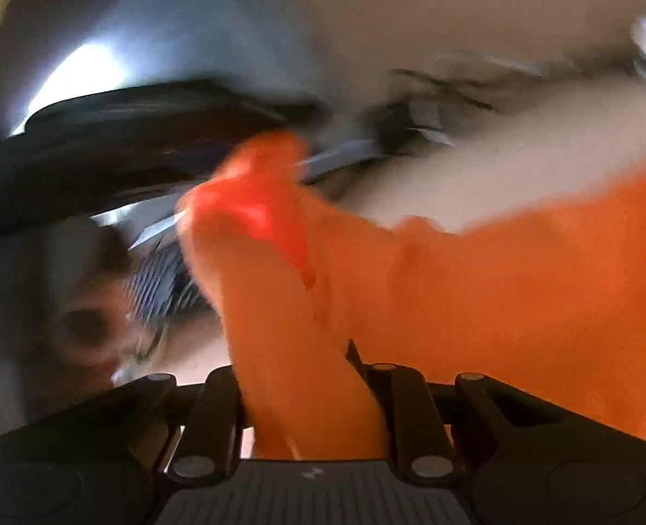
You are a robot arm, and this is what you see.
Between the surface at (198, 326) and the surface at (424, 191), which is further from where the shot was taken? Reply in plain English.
The surface at (198, 326) is more distant.
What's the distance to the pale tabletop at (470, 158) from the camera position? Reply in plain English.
It's 35.1 cm away.
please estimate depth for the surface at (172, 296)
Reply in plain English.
It's about 47.2 cm away.
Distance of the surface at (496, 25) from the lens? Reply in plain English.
The camera is 33.0 cm from the surface at (496, 25).
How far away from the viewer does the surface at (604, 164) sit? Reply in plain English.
Maybe 24.8 cm.
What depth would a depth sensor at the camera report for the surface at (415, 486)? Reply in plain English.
Depth: 5.5 cm.
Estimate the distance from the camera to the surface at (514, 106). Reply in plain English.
That's 35.4 cm.
